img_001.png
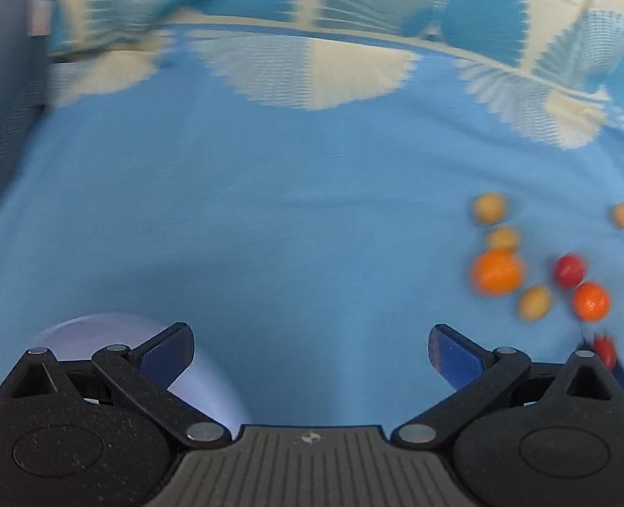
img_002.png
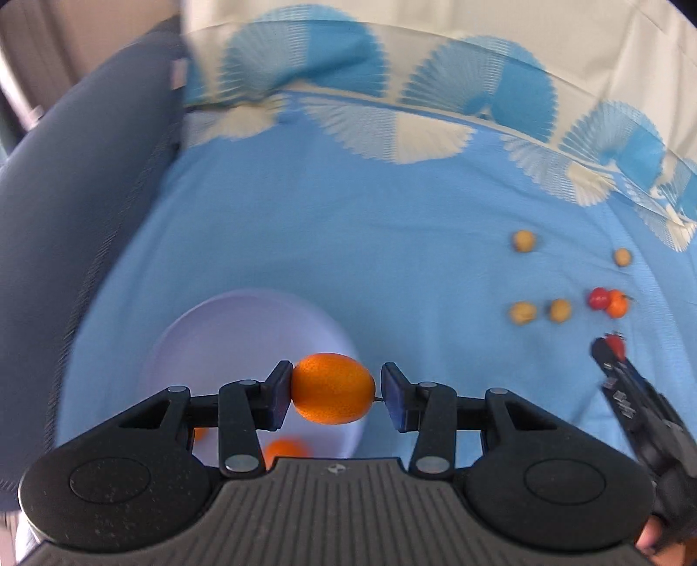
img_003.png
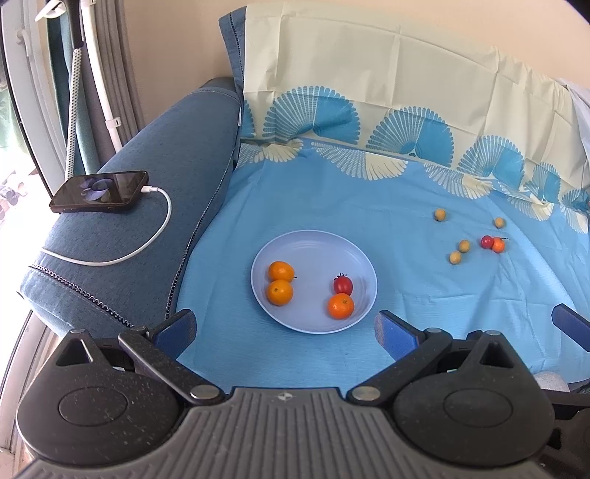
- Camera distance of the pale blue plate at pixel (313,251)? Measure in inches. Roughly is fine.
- 18 in
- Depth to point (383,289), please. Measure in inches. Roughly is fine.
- 17 in
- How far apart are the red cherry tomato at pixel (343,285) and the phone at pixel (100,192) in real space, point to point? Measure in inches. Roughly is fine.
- 15 in
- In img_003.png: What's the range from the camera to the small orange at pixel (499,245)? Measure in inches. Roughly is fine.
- 19 in
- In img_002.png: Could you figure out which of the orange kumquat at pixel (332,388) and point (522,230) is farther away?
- point (522,230)
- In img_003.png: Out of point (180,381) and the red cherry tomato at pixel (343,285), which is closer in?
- point (180,381)
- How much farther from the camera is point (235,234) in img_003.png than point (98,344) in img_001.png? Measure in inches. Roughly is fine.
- 10 in
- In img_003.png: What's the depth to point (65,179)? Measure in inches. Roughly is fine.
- 21 in
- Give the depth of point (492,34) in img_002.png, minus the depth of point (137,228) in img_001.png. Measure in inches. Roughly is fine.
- 2 in
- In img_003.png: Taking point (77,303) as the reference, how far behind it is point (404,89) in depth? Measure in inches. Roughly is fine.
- 14 in
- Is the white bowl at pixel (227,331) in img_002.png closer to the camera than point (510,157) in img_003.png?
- yes
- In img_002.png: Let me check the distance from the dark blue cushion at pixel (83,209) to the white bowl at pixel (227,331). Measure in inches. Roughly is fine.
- 8 in
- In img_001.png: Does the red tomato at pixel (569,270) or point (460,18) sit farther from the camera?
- point (460,18)
